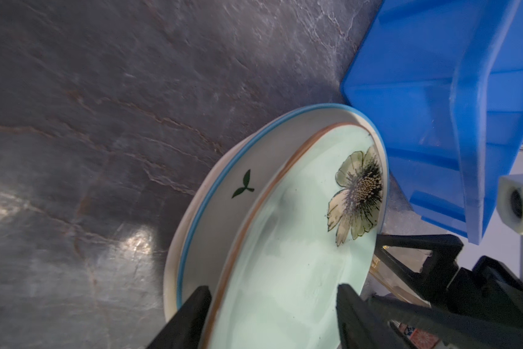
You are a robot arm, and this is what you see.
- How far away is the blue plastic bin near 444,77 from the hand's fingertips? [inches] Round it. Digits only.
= 6
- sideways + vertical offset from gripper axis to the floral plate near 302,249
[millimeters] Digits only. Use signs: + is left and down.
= -25, 24
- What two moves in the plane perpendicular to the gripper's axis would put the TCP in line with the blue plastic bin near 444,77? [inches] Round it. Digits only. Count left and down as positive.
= -4, -3
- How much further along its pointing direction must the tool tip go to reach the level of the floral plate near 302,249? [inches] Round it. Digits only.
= 2
